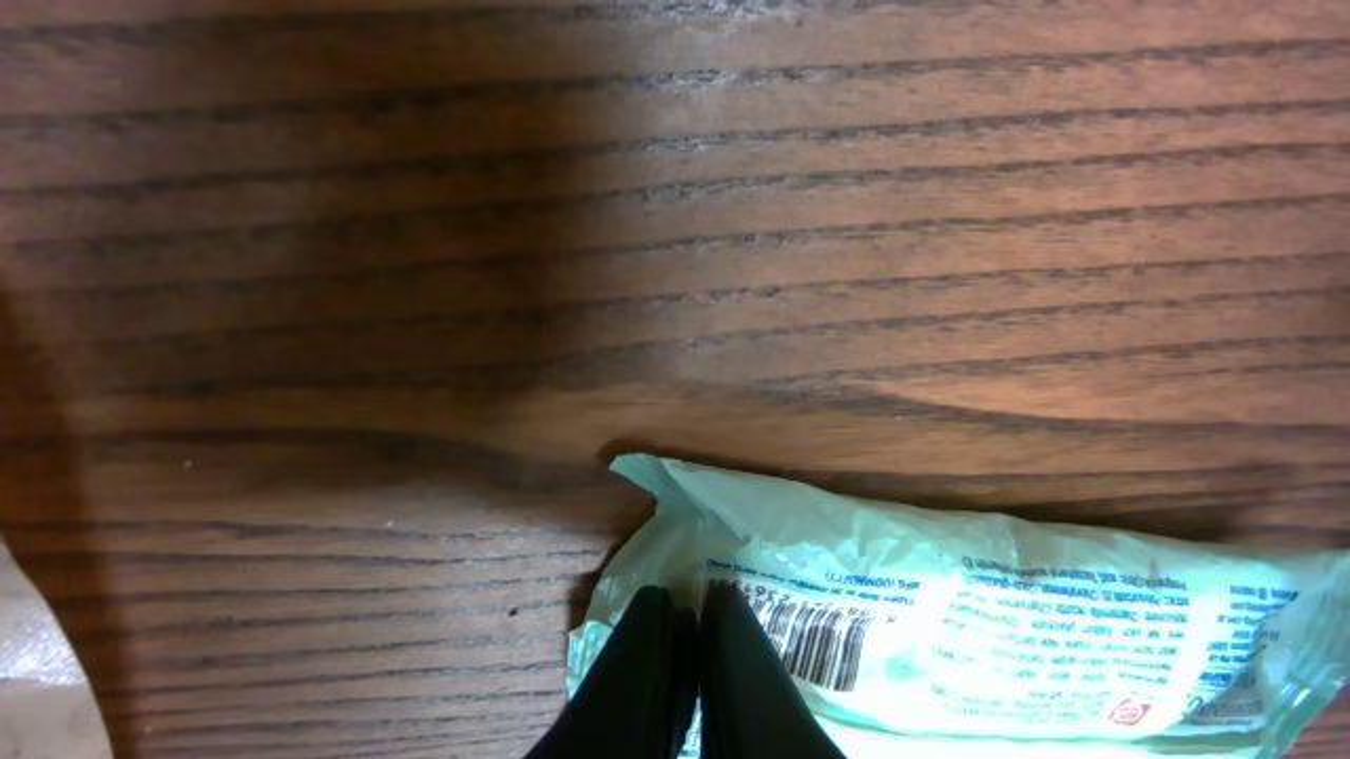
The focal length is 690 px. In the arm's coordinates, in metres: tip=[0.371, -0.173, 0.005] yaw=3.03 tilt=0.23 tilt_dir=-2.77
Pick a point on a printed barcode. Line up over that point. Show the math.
Printed barcode: at (819, 637)
Spot straight below the gripper: (653, 567)
Offset right in the picture ≈ 0.020 m
Offset up in the picture ≈ -0.002 m
Picture right, in the arm's axes = (cos(yaw), sin(yaw)) = (cos(3.03), sin(3.03)) = (-0.994, 0.111)
Picture up, in the arm's axes = (-sin(yaw), cos(yaw)) = (-0.111, -0.994)
Move = offset right × picture right + offset up × picture up = 0.020 × (-0.994, 0.111) + (-0.002) × (-0.111, -0.994) = (-0.020, 0.004) m
Target = tip + move = (0.371, -0.173) + (-0.020, 0.004) = (0.351, -0.169) m
Distance to move = √((-0.020)² + 0.004²) = 0.02040 m
Lined up before moving (within 0.02 m)? 0.02040 ≥ 0.02, so no
